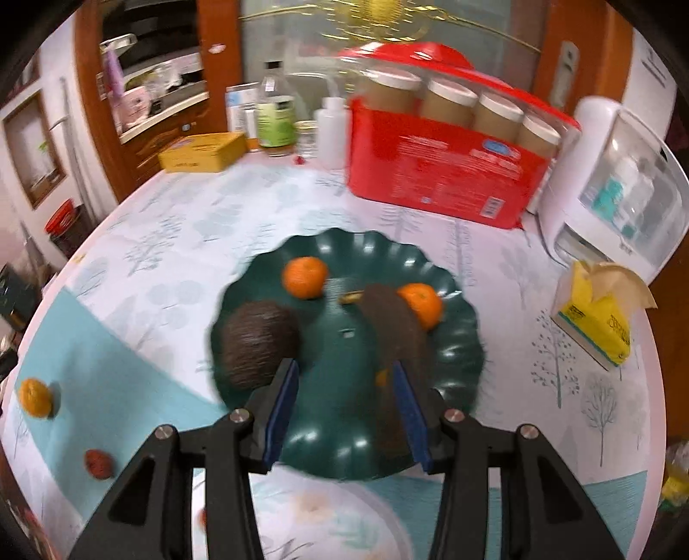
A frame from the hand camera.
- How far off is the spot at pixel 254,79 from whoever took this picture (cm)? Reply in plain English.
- The range from the camera to the spot at pixel 254,79 is 41.4 cm.
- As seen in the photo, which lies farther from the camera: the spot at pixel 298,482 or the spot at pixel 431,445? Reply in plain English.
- When the spot at pixel 298,482 and the spot at pixel 431,445 are compared by camera distance, the farther is the spot at pixel 298,482.
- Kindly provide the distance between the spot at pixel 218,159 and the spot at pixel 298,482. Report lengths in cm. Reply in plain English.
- The distance of the spot at pixel 218,159 from the spot at pixel 298,482 is about 50.6 cm.
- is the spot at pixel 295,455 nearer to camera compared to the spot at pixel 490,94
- Yes
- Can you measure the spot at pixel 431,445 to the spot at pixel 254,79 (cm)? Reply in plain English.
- Going straight from the spot at pixel 431,445 to the spot at pixel 254,79 covers 67.4 cm.
